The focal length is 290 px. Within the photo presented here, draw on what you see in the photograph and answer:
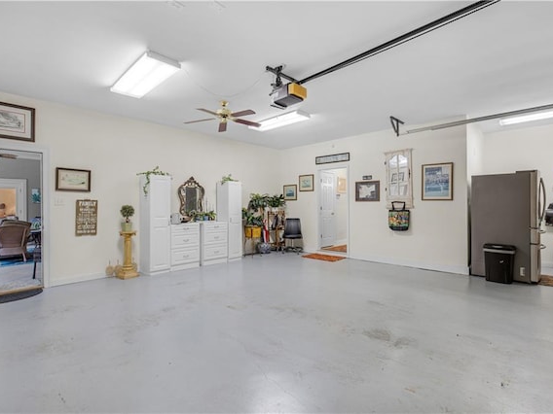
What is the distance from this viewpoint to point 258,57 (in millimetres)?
3187

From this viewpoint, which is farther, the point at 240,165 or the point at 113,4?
the point at 240,165

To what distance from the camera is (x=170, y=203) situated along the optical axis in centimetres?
591

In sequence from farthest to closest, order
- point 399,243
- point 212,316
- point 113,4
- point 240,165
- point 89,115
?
point 240,165 > point 399,243 > point 89,115 > point 212,316 > point 113,4

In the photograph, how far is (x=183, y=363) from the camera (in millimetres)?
2291

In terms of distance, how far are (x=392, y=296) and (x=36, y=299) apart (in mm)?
4783

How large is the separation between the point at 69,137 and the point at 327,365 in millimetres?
5099

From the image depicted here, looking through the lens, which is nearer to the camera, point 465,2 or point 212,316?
point 465,2

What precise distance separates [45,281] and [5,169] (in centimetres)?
714

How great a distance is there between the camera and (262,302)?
3758mm

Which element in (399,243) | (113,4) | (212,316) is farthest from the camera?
(399,243)

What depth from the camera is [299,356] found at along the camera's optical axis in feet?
8.00

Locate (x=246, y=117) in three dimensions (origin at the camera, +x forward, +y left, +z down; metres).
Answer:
(5.47, 0.56, -1.69)

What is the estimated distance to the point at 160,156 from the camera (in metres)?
5.87

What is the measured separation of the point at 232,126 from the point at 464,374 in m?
5.34

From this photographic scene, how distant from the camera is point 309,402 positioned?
187 centimetres

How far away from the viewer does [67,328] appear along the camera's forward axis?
2.90 m

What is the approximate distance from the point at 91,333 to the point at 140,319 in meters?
0.49

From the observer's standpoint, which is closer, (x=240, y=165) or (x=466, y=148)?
(x=466, y=148)

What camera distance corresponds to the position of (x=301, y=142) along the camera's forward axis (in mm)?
7567

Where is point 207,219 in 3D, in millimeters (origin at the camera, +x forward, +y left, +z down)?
(6425, 1523, 270)

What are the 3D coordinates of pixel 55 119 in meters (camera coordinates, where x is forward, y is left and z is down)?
(4.57, 3.52, -1.40)

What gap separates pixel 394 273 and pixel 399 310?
2.06 meters
